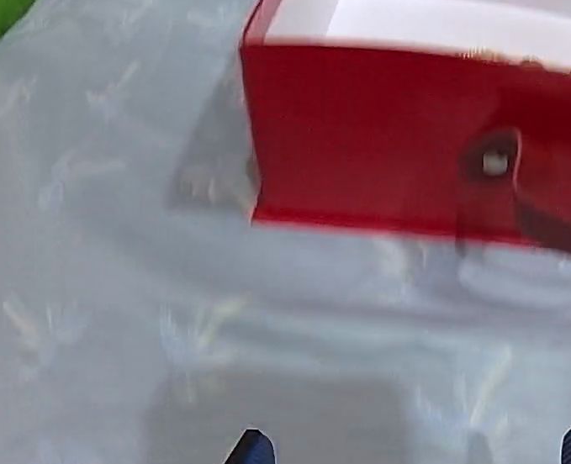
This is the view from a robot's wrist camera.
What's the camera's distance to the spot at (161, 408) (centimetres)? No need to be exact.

Close to 18 centimetres.

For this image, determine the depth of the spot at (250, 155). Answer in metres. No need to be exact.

I'd estimate 0.27 metres.

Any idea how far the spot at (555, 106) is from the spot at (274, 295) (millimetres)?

Somewhere around 131 millimetres.

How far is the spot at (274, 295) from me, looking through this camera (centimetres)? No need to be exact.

21 centimetres.

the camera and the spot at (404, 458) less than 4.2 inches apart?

nope

